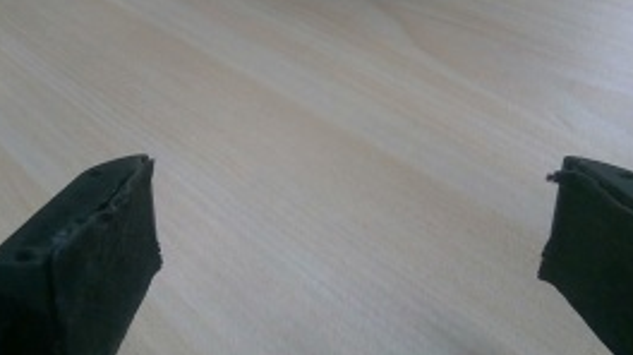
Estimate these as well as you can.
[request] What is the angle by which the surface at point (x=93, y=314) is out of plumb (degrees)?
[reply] 0
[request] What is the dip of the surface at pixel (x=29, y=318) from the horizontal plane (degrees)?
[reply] 57
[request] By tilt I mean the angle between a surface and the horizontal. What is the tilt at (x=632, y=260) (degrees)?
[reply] 81
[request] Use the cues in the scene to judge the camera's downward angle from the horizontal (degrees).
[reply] 50
